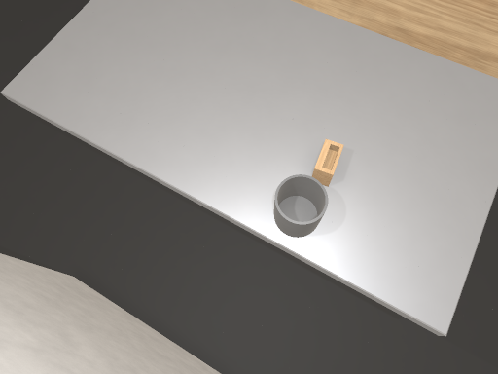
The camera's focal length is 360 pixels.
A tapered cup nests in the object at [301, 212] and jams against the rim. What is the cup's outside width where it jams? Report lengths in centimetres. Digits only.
7.9
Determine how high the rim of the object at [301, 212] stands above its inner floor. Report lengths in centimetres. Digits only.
8.5
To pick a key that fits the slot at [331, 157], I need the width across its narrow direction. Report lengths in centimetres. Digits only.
1.8
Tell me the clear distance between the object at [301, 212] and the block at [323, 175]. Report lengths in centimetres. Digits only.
3.3
